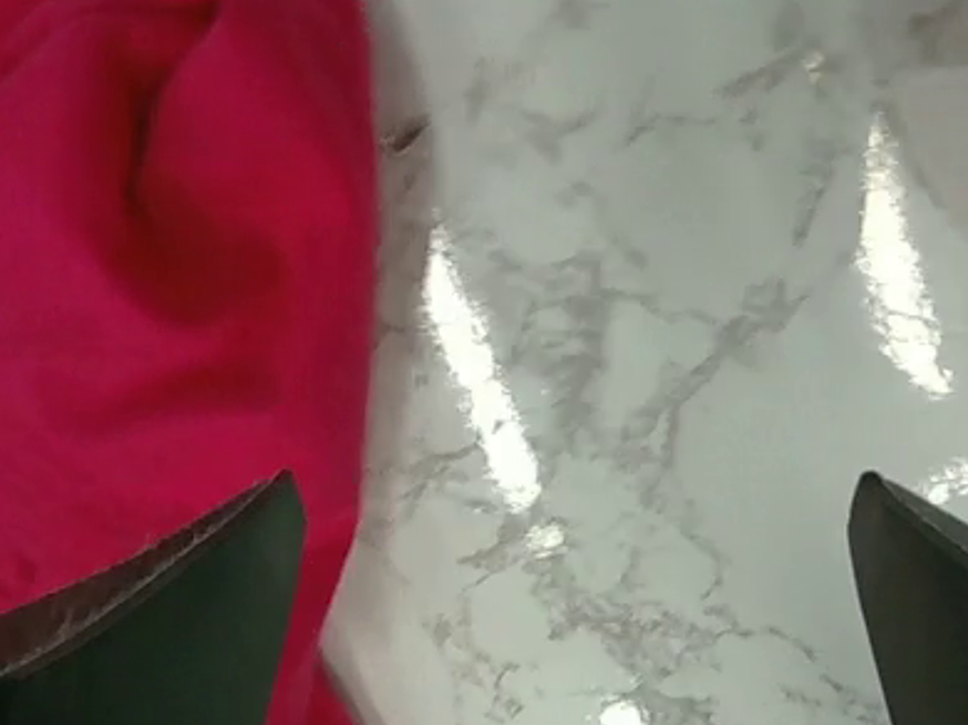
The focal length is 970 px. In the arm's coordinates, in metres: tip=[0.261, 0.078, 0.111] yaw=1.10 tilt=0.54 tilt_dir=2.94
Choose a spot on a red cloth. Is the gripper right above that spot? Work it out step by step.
Red cloth: pixel (85, 165)
Where the gripper would land: (640, 316)
Error right in the image ≈ -0.113 m
Error up in the image ≈ 0.042 m
Image right, in the arm's axes = (cos(yaw), sin(yaw)) = (cos(1.10), sin(1.10)) = (0.454, 0.891)
Image up, in the arm's axes = (-sin(yaw), cos(yaw)) = (-0.891, 0.454)
Move = error right × image right + error up × image up = -0.113 × (0.454, 0.891) + 0.042 × (-0.891, 0.454) = (-0.089, -0.082) m
Target = tip + move = (0.261, 0.078) + (-0.089, -0.082) = (0.172, -0.004) m
Distance to move = √((-0.089)² + (-0.082)²) = 0.121 m
Lined up (within 0.02 m)? 0.121 ≥ 0.02, so no
